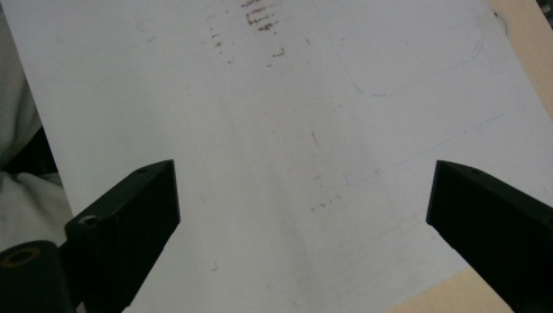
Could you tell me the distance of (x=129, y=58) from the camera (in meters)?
0.285

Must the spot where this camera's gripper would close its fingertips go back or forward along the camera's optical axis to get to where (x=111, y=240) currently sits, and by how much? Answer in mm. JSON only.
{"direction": "back", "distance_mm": 48}

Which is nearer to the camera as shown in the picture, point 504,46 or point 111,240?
point 111,240

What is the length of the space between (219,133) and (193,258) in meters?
0.121

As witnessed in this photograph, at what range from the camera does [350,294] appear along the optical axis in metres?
0.270

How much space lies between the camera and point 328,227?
27.8cm

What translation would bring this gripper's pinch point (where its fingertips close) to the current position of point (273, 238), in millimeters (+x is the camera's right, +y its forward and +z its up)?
(-11, 159, -69)

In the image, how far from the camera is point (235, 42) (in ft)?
0.976

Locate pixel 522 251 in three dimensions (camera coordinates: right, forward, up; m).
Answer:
(0.059, 0.067, -0.022)

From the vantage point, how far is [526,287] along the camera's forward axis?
0.218 feet

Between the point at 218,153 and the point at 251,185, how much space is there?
0.045 metres

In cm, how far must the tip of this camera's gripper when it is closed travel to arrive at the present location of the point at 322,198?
17.7

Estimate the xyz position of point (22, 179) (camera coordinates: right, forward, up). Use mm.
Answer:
(-355, 395, -31)

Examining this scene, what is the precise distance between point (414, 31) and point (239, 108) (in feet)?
0.717

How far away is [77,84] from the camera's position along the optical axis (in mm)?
276

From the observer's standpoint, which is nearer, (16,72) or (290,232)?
(290,232)

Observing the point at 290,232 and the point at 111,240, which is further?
the point at 290,232

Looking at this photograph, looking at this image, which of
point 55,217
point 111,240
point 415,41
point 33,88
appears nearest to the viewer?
point 111,240

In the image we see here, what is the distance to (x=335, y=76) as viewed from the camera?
30.3cm

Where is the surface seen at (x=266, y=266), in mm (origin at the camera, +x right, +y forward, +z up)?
(-8, 267, -104)

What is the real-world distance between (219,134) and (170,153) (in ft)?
0.167

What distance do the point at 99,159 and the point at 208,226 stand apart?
0.121 metres

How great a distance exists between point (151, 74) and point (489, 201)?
293 mm

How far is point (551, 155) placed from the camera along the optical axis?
0.312 metres

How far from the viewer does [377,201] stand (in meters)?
0.286

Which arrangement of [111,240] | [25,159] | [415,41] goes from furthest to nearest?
[25,159] → [415,41] → [111,240]

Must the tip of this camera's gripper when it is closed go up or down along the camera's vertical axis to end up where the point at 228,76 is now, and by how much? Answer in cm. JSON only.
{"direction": "up", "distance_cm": 9.2}
